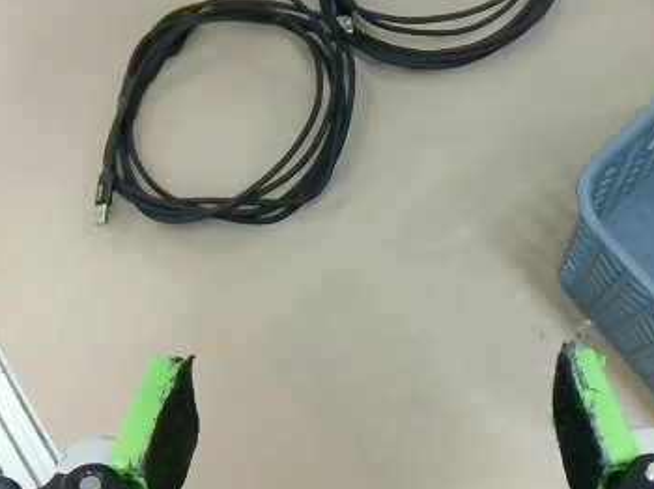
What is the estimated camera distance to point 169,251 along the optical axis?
0.423 metres

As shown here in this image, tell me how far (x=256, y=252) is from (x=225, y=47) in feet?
0.501

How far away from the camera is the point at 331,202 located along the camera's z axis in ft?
1.361

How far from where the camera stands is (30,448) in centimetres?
54.8

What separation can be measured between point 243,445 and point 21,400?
289 mm

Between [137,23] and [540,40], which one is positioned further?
[137,23]

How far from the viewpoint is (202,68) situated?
0.457 m

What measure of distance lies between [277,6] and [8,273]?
262 mm

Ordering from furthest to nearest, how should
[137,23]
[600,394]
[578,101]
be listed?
[137,23] > [578,101] > [600,394]

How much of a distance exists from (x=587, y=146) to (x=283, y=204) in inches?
7.60

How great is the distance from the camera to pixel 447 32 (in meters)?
0.429

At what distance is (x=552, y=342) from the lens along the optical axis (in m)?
0.371

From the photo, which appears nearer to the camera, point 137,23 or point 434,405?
point 434,405

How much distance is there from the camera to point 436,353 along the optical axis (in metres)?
0.380

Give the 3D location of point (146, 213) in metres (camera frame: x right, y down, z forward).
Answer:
(-0.115, -0.018, 0.420)

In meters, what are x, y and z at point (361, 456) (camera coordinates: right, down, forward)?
(0.018, 0.121, 0.371)

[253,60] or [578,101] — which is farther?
[253,60]

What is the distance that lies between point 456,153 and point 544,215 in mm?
67

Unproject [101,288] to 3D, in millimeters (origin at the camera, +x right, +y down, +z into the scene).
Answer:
(-146, 30, 424)

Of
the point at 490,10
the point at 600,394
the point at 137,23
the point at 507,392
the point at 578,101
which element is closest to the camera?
the point at 600,394

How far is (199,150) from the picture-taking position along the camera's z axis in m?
0.439

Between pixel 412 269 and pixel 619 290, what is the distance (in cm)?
13.5

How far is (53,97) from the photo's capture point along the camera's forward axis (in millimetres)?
472
